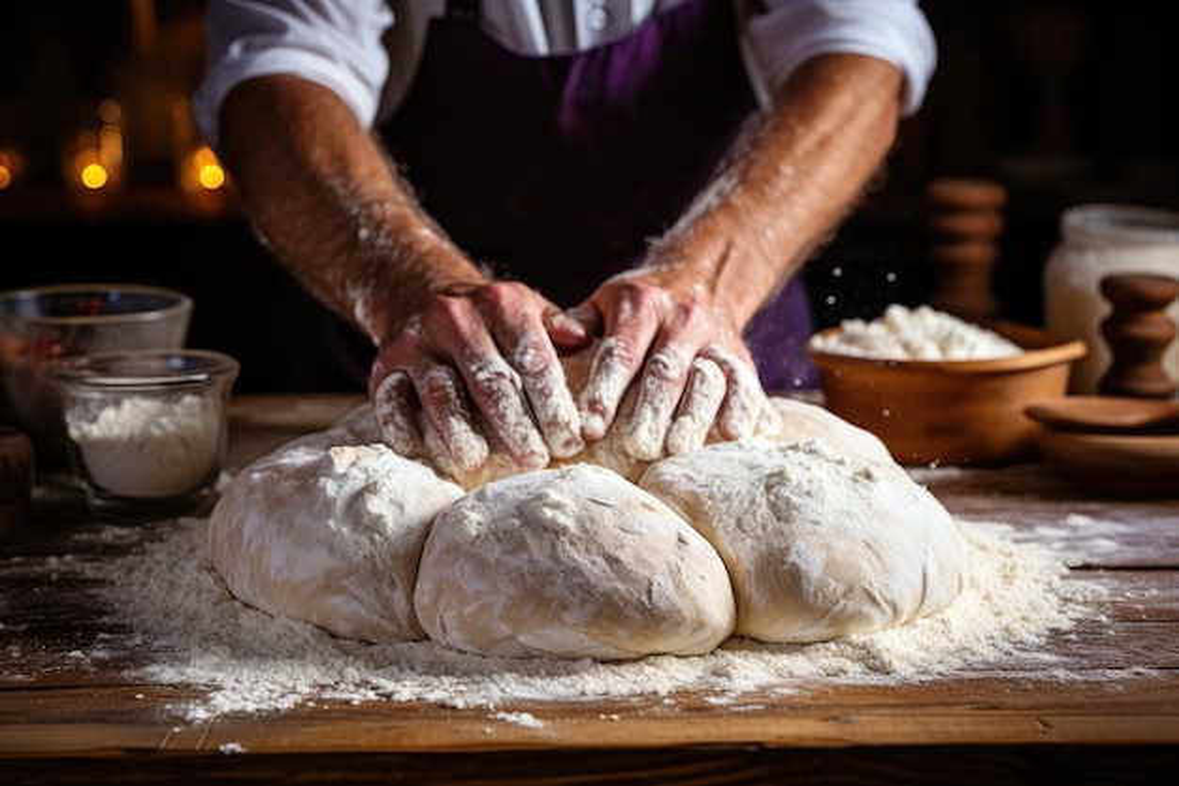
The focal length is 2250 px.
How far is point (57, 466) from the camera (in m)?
1.626
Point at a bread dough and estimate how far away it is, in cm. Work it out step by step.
Position in the image: (588, 541)
Endpoints: (209, 541), (955, 541)
Size in the image = 955 - 209 = 746 px
True size ≈ 41.3 cm
Distance from the camera = focal length · true size / size in the image = 2250 · 41.3 / 746 = 124.6 cm
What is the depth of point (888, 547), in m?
1.250
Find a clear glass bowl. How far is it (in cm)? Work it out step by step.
Position in the image: (145, 428)
Endpoints: (123, 353), (170, 517)
Size in the image = √((170 - 123)² + (517 - 353)²) = 171 px
True size ≈ 11.2 cm
Distance from the camera = focal length · true size / size in the image = 2250 · 11.2 / 171 = 147.4 cm
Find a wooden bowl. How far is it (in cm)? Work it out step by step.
Position in the image: (952, 398)
Endpoints: (827, 406), (1065, 391)
Size in the image = √((1065 - 827)² + (406 - 391)²) = 238 px
True size ≈ 16.7 cm
Distance from the camera = focal length · true size / size in the image = 2250 · 16.7 / 238 = 157.9 cm
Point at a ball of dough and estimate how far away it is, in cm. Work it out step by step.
Position in the image: (816, 538)
Endpoints: (643, 477), (959, 590)
Size in the image = √((959 - 643)² + (590 - 477)²) = 336 px
True size ≈ 18.7 cm
Distance from the camera = focal length · true size / size in the image = 2250 · 18.7 / 336 = 125.2 cm
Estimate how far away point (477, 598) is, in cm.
121.1
